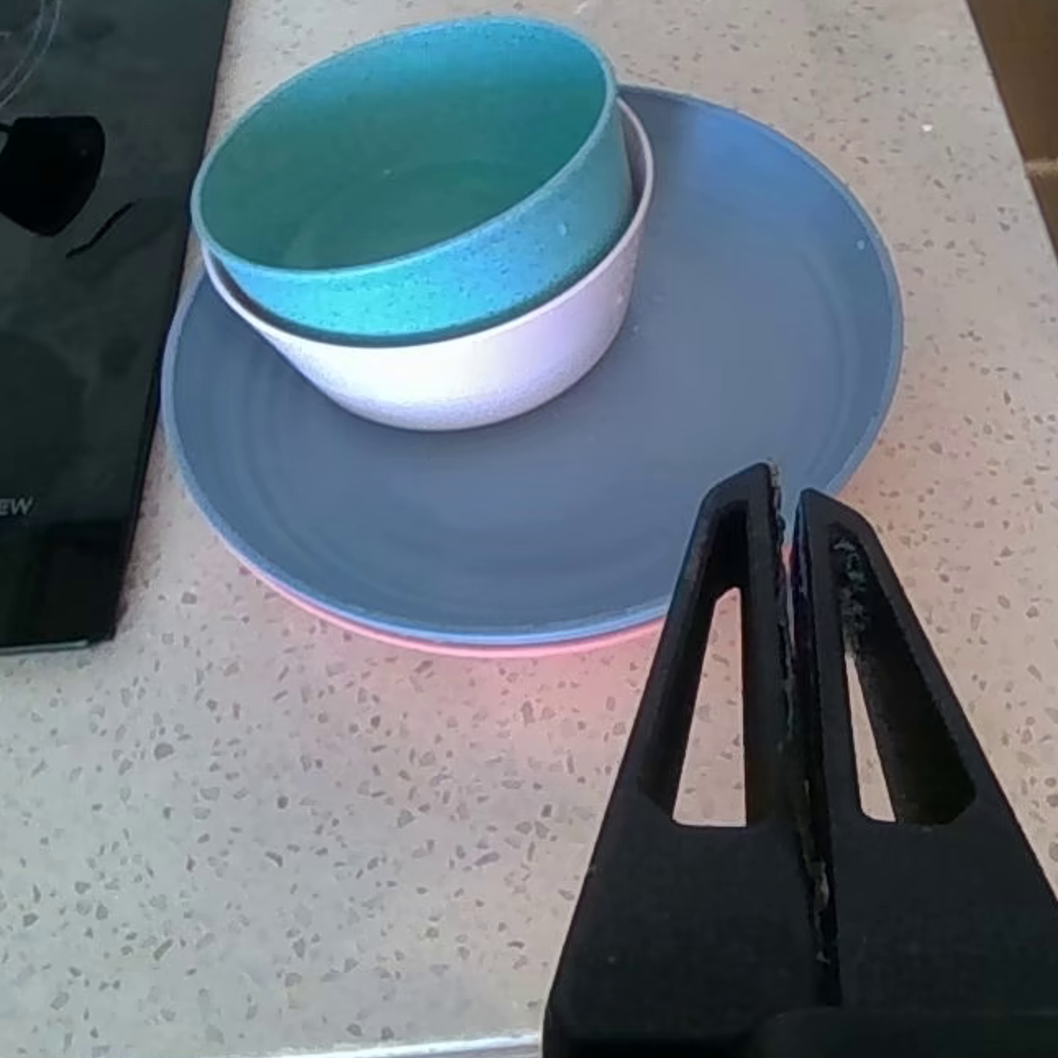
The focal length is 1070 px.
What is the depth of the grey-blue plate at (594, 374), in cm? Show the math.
Real size ~ 19.4 cm
Edge pixels: (227, 542), (882, 243)
Apparent size = sqrt((882 - 227)**2 + (542 - 243)**2) = 720 px
Distance = focal length * real size / apparent size = 1070 * 19.4 / 720 = 28.8 cm
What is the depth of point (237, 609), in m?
0.296
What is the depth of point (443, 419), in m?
0.302
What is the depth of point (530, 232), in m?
0.258
